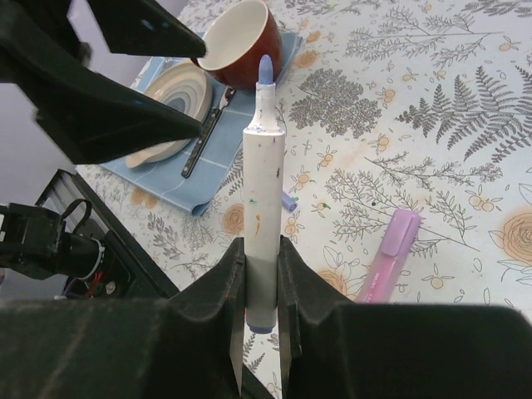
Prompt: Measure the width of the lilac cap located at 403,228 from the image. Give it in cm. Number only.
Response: 2.4

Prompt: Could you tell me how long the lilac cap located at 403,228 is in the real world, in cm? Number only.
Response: 4.3

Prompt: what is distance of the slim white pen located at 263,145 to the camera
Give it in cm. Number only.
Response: 9.6

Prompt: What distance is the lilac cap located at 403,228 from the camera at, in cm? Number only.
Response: 28.0

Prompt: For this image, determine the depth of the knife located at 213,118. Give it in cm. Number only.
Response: 49.1

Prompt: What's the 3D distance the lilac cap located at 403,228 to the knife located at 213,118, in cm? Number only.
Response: 32.6

